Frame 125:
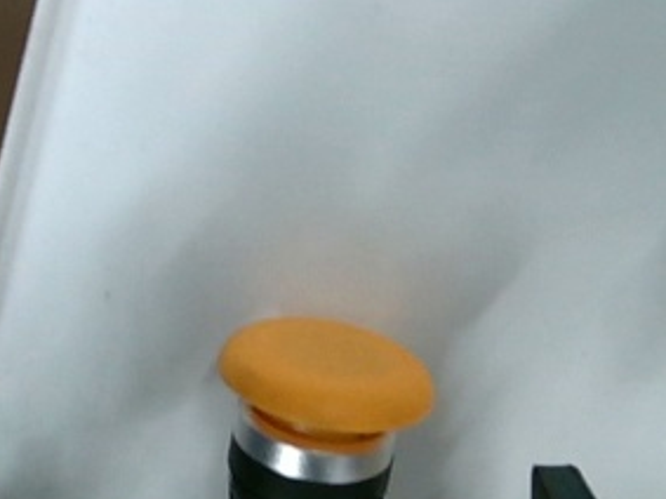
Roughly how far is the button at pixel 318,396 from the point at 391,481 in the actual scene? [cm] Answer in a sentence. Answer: Taking depth into account, the button at pixel 318,396 and the point at 391,481 are 6.2 centimeters apart.
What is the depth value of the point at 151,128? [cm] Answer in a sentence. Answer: The point at 151,128 is at a depth of 19.4 centimeters.
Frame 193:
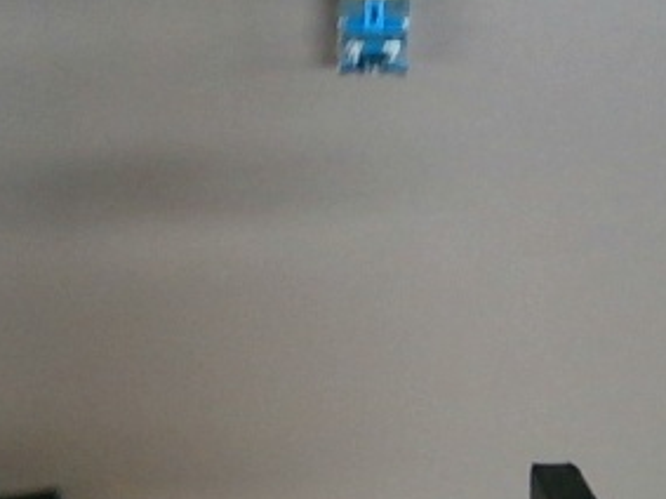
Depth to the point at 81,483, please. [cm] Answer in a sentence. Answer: The z-distance from the camera to the point at 81,483 is 50.0 centimeters.
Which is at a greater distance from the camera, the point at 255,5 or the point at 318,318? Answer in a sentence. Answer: Of the point at 255,5 and the point at 318,318, the one farther from the camera is the point at 318,318.
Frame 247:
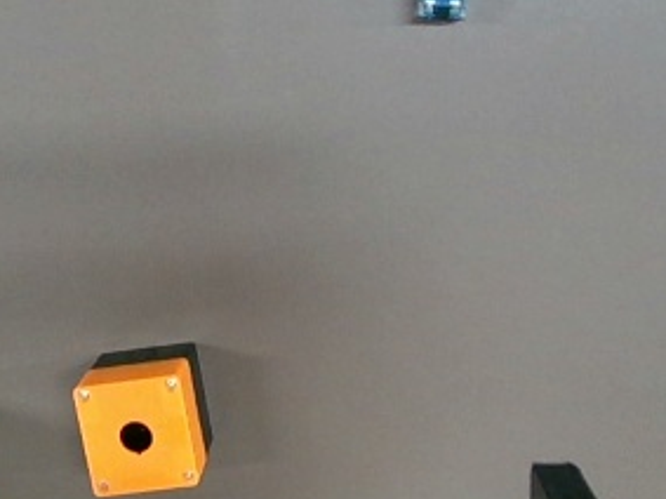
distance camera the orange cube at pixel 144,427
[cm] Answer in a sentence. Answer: From the look of it, the orange cube at pixel 144,427 is 62.6 centimeters from the camera.
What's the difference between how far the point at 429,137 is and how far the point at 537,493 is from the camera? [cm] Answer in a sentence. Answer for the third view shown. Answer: From the viewpoint, the point at 429,137 is farther than the point at 537,493 by approximately 47.1 centimeters.
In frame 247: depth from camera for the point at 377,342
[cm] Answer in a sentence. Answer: The point at 377,342 lies at roughly 65.9 centimeters from the camera.
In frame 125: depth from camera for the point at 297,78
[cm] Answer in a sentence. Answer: The point at 297,78 is at a depth of 19.2 centimeters.
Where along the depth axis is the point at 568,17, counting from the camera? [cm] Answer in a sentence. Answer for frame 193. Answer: The camera sees the point at 568,17 at a depth of 40.6 centimeters.
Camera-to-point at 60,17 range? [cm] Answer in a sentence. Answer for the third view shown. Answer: The distance from the camera to the point at 60,17 is 60.7 centimeters.
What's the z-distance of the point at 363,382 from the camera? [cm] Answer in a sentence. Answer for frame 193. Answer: The point at 363,382 has a depth from the camera of 47.9 centimeters.
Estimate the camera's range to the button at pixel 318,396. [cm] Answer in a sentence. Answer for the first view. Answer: Relative to the camera, the button at pixel 318,396 sits at a depth of 16.7 centimeters.
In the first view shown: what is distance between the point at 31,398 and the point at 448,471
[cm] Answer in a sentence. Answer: The point at 31,398 and the point at 448,471 sit about 9.8 centimeters from each other.
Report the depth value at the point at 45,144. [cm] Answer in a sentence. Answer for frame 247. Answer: Seen from the camera, the point at 45,144 lies at a depth of 63.0 centimeters.
